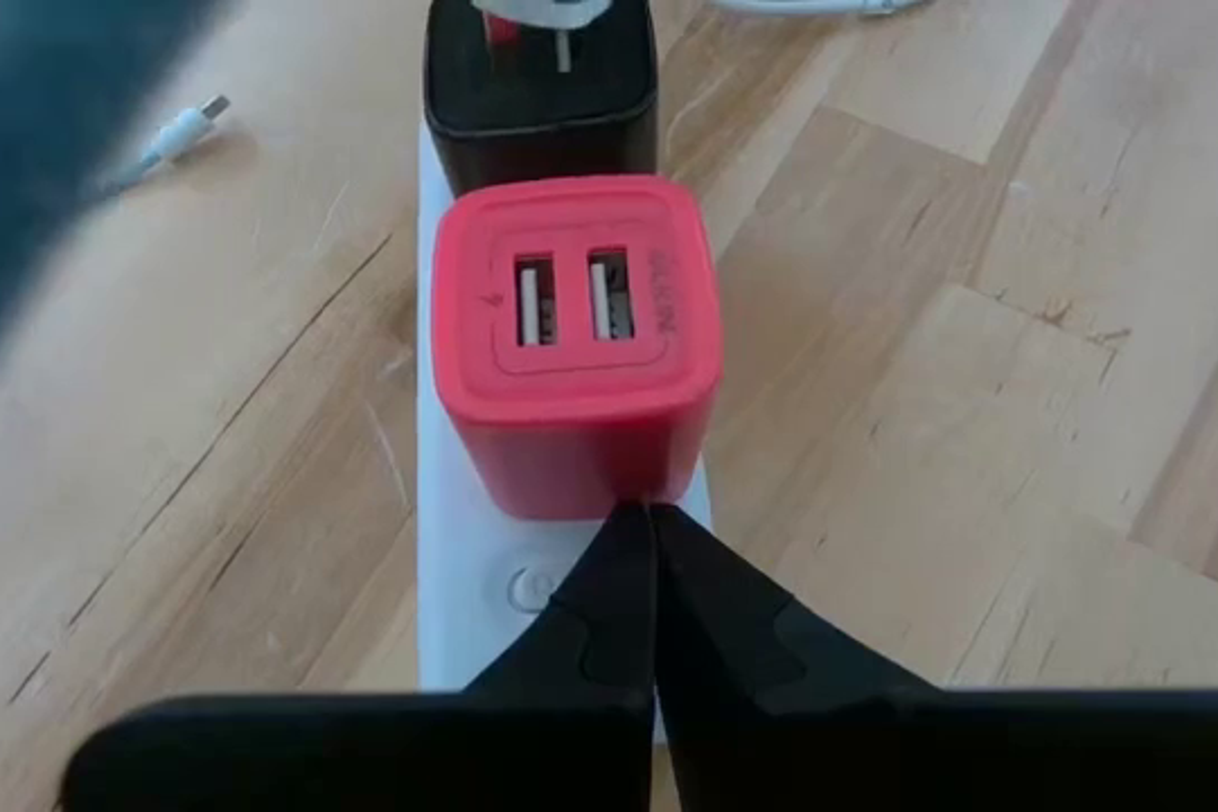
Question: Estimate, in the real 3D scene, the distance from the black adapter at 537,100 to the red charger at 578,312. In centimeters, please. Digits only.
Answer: 3.8

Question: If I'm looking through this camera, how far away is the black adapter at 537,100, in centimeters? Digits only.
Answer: 10.5

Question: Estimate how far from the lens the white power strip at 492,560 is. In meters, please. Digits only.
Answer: 0.120

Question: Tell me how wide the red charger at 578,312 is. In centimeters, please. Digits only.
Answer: 3.4

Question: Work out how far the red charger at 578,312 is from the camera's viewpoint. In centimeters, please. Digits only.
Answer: 8.8

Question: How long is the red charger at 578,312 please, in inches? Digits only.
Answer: 1.9

